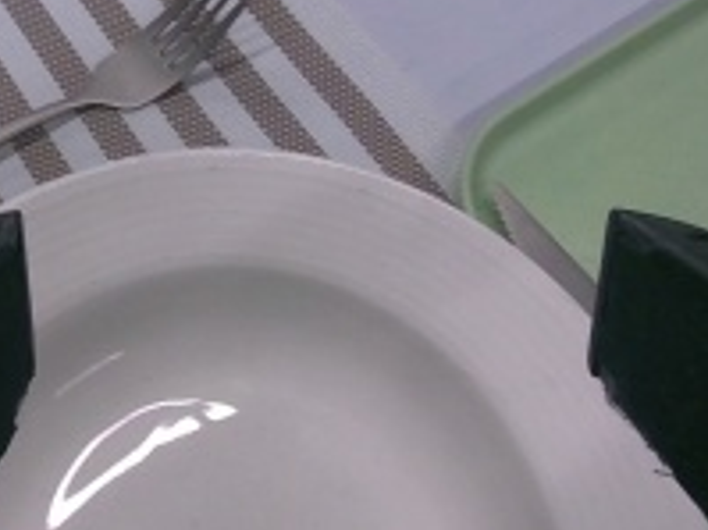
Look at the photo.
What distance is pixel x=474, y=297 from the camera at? 200 millimeters
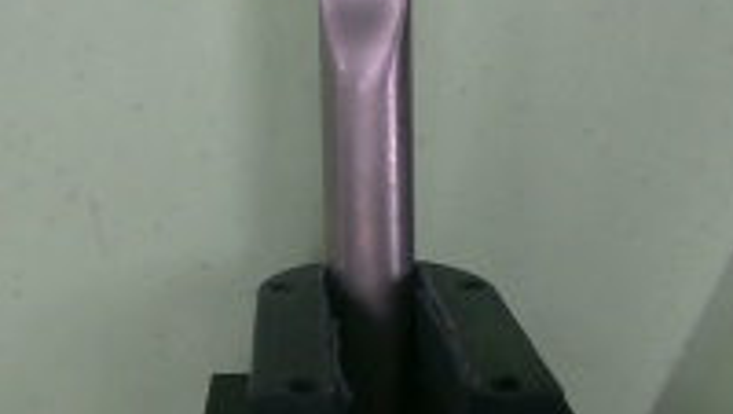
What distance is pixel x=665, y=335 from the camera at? 133 millimeters
